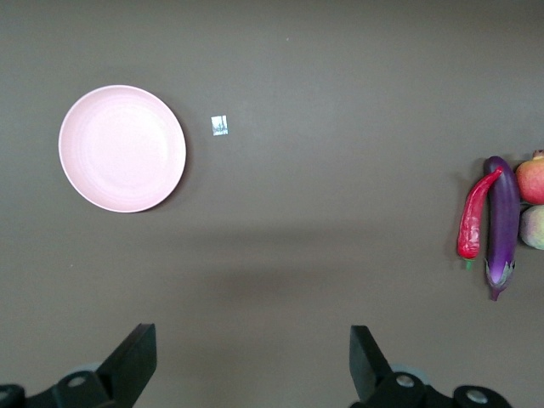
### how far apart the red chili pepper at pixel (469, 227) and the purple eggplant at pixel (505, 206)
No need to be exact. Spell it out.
Six centimetres.

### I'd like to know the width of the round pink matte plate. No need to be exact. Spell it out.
Twenty centimetres.

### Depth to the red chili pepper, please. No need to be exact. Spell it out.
Fifty-five centimetres.

